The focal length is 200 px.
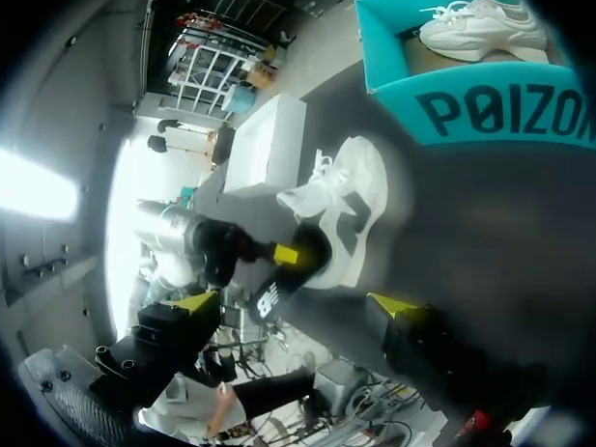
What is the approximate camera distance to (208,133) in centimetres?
421.2

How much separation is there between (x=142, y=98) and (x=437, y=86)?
5656 mm

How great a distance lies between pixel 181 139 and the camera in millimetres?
3863

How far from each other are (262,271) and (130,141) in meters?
4.845

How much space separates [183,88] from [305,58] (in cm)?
276.1

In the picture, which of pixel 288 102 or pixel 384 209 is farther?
pixel 288 102

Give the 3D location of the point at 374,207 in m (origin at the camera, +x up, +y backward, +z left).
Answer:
(0.027, -0.327, -0.129)

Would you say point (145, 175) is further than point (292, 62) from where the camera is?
Yes

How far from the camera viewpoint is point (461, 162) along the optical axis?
0.732 feet

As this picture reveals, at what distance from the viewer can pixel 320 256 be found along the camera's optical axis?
1.090 feet

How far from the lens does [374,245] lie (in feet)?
1.137

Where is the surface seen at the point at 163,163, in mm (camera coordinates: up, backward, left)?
(1326, -3683, 2982)

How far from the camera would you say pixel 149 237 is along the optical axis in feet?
1.145

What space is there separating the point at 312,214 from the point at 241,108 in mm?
3789

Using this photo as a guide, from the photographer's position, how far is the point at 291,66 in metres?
2.286

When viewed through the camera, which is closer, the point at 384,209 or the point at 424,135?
the point at 424,135

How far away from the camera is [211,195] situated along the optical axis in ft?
4.882

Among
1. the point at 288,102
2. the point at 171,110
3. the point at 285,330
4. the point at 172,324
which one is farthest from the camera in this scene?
the point at 171,110

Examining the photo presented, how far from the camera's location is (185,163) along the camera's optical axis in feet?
13.078

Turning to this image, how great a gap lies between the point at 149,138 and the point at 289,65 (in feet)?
11.035

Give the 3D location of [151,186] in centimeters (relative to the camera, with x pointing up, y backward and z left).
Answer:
(79.1, -355.0, 318.9)

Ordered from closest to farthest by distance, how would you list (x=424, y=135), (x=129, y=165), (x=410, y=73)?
(x=424, y=135)
(x=410, y=73)
(x=129, y=165)

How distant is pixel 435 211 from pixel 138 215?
0.566 metres
